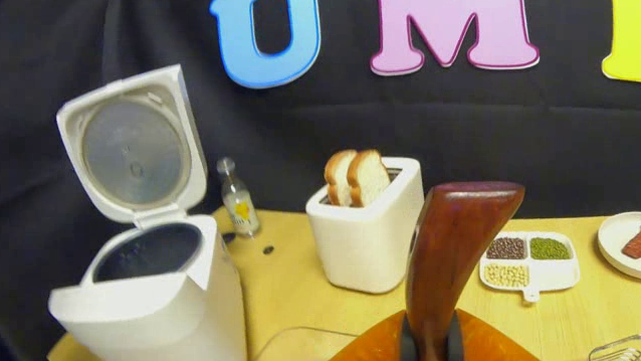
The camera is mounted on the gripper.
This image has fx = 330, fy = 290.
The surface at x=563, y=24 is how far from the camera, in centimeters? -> 42.6 cm.
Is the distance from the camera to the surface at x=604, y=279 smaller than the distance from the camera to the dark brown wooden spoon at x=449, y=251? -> No.
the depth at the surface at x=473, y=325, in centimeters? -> 10.5 cm.
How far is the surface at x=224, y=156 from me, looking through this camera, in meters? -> 0.853 m.
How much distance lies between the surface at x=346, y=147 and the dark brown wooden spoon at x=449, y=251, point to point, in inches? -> 26.7 in.
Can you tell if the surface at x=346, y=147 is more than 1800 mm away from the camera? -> No.
